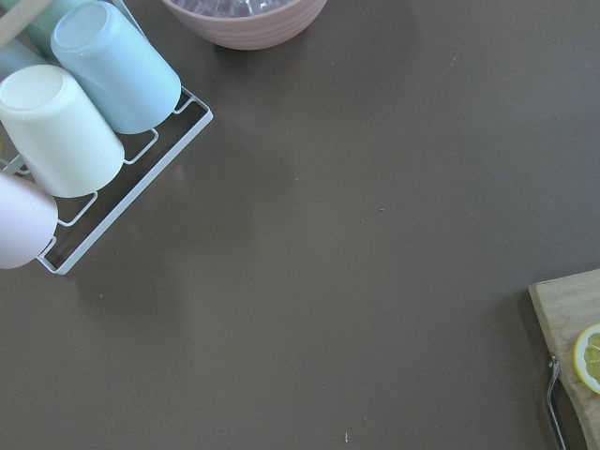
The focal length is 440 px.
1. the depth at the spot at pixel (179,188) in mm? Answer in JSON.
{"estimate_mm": 446}
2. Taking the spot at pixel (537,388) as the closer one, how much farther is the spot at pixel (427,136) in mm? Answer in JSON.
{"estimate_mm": 68}
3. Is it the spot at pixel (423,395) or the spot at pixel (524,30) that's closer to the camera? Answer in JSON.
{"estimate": "spot at pixel (423,395)"}
